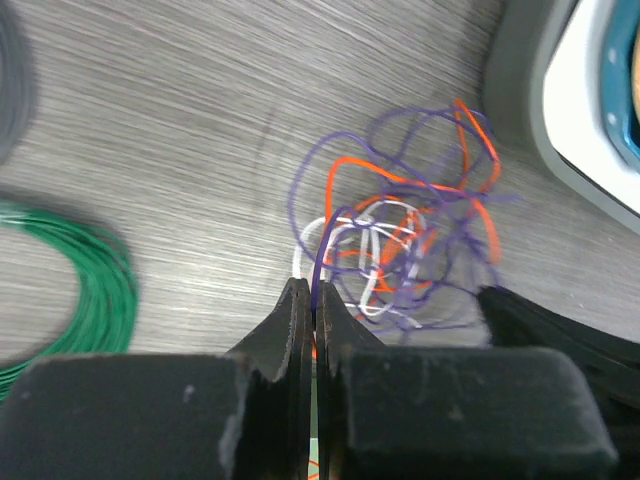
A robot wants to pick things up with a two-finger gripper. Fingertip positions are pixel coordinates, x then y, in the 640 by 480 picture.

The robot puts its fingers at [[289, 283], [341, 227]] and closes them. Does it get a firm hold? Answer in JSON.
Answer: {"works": true}

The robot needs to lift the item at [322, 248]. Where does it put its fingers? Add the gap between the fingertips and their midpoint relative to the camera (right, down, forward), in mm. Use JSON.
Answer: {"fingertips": [[294, 230], [333, 269]], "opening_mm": 38, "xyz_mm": [-4, 5, 238]}

